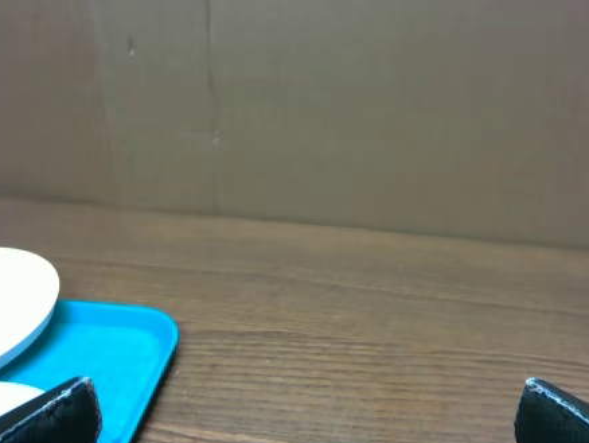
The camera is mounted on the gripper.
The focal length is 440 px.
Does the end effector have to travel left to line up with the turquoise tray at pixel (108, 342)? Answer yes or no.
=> yes
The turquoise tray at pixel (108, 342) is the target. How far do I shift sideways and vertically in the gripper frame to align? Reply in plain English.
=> The in-plane displacement from the gripper axis to the turquoise tray at pixel (108, 342) amounts to 6.8 inches to the left and 6.5 inches down.
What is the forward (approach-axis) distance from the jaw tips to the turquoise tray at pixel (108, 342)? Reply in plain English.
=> In the gripper's forward direction, the gap from the tips to the turquoise tray at pixel (108, 342) measures 9.2 inches.
